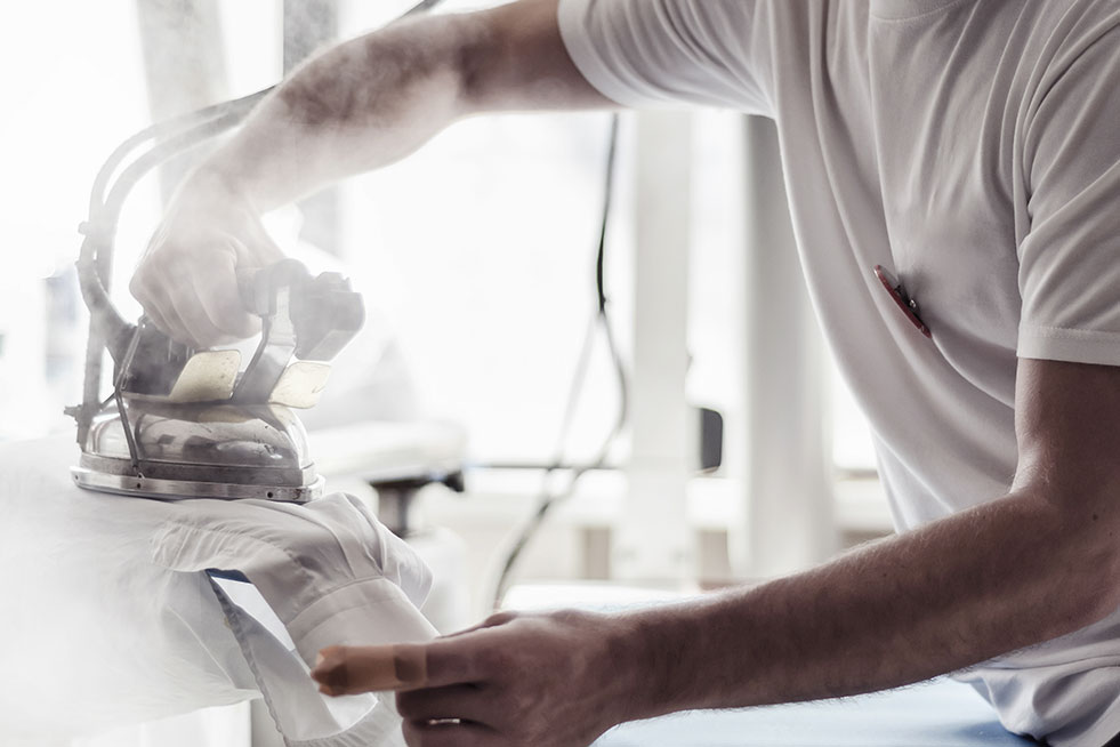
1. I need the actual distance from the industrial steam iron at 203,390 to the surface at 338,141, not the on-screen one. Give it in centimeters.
Estimated: 28.9 cm.
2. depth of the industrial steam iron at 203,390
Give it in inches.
About 51.6 in from the camera.
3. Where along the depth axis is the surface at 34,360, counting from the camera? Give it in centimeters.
Looks like 131.7 cm.
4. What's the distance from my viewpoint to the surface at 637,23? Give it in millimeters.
About 1910 mm from the camera.
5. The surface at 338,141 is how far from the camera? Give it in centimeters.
Close to 148.5 cm.
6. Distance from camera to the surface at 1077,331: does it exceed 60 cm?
yes
